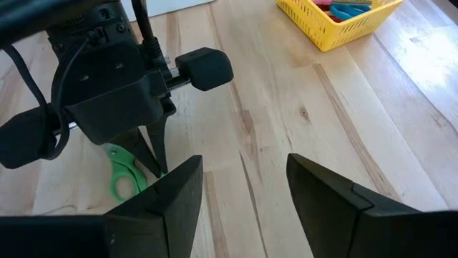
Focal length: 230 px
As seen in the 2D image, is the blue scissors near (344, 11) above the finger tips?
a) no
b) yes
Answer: b) yes
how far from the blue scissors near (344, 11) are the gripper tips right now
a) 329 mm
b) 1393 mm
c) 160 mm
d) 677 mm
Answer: a) 329 mm
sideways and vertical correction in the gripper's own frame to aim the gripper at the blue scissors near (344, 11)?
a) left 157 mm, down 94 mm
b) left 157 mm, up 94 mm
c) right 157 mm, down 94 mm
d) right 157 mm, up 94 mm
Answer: d) right 157 mm, up 94 mm
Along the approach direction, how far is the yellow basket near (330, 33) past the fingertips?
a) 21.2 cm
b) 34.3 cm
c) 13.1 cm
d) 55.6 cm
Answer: a) 21.2 cm
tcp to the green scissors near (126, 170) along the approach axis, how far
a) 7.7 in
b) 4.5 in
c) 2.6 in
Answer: b) 4.5 in
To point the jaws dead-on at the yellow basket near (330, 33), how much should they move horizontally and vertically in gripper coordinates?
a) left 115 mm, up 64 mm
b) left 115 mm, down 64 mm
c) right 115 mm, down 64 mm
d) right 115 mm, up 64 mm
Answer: d) right 115 mm, up 64 mm
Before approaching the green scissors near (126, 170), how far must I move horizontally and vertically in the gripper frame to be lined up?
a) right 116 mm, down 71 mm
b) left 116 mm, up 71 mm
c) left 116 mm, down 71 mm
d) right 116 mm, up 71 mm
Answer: c) left 116 mm, down 71 mm
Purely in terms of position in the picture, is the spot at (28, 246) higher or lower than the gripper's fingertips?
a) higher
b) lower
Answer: b) lower
